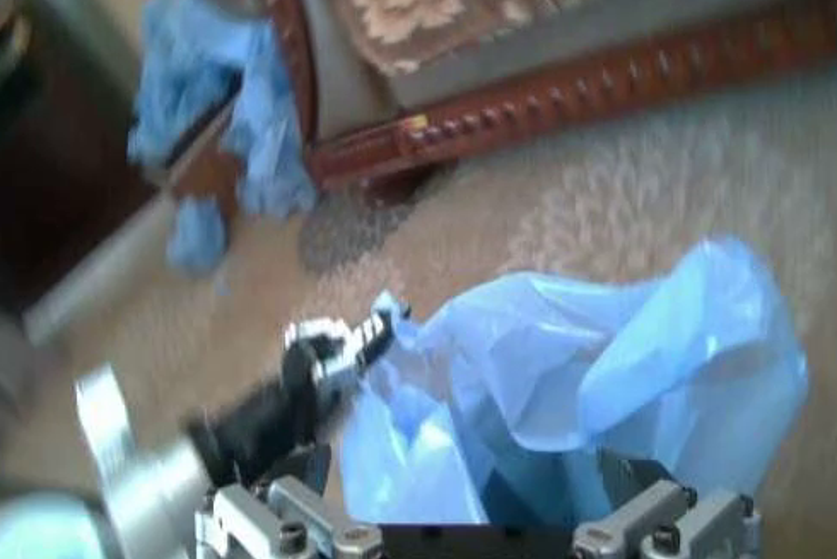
Looking at the picture, what's the actual width of the garbage bag at (199, 238)? -> 14 centimeters
Distance from the garbage bag at (199, 238) to the blue plastic sheet at (195, 41)? -> 39 centimeters
